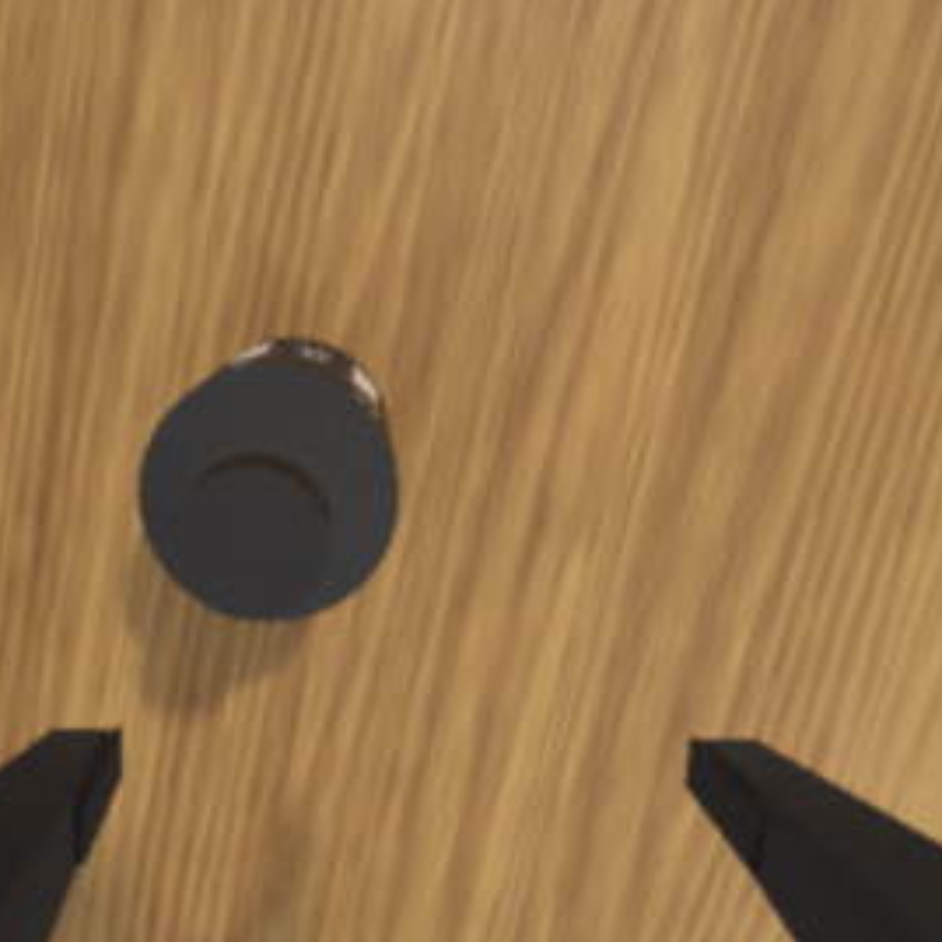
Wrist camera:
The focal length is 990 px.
what's the forward distance to the bottle at [264, 502] from the fingertips along the tool axis
1: 8 cm
2: 15 cm
1
Could you work out how far sideways the hand must move to line up with the bottle at [264, 502]?
1: left 2 cm
2: right 2 cm
1
Tell me which way, left or right, the TCP should go for the spot at [85, 439].
1: right
2: left
2
what correction lines the end effector up with the spot at [838, 439]? horizontal and vertical
1: left 15 cm, then up 1 cm
2: right 15 cm, then up 1 cm
2
Is the gripper going to be short of the spot at [85, 439] even after moving 8.7 cm in the direction it points?
1: No
2: Yes
2
What advance is still needed to bring the fingertips level with the spot at [838, 439]?
1: 62 cm
2: 20 cm
3: 110 cm
4: 35 cm
2
